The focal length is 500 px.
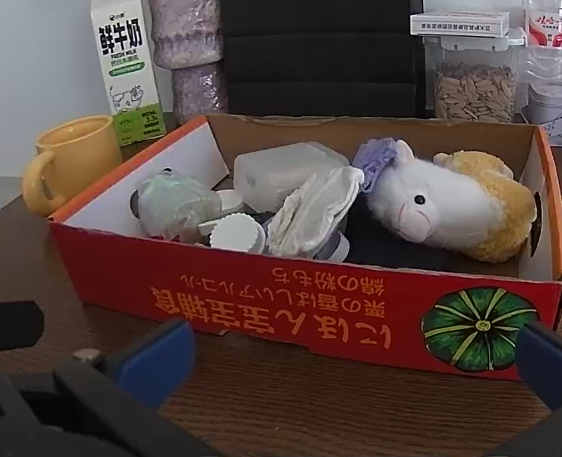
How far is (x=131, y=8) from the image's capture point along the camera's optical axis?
603 millimetres

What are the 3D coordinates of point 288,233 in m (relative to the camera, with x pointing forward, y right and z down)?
(0.302, 0.005, 0.003)

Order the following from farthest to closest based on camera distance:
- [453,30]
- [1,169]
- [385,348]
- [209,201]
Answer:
1. [1,169]
2. [453,30]
3. [209,201]
4. [385,348]

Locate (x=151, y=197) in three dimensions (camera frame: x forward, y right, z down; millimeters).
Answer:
(382, -102, -23)

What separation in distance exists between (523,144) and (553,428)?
14.80 inches

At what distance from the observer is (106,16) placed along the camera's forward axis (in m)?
0.60

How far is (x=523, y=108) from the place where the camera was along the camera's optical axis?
53.8 centimetres

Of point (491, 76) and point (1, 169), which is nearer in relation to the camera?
point (491, 76)

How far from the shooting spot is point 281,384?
0.27 meters

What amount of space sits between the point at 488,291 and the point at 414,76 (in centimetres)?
40.3

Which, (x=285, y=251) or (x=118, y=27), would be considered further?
(x=118, y=27)

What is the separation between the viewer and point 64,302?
364 millimetres

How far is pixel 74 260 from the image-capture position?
0.33 metres

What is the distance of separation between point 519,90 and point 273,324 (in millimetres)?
450

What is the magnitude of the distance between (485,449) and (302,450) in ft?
0.29

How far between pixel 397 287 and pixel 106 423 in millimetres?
180

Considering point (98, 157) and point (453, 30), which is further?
point (98, 157)

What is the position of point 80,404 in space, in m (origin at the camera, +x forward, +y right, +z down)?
(0.076, -0.035, 0.030)

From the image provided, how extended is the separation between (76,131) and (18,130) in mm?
626

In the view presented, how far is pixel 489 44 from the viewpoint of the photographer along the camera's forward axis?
0.48m

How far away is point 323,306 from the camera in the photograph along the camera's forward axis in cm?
25.5

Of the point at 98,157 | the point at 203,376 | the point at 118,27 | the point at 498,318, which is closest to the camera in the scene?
the point at 498,318

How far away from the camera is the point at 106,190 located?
0.38 meters
